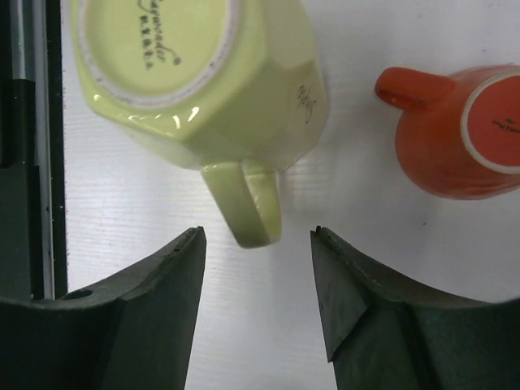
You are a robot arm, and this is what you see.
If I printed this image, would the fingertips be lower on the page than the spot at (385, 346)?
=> no
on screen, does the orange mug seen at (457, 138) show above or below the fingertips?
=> above
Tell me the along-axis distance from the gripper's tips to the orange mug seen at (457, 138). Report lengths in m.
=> 0.014
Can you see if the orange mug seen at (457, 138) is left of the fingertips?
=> no
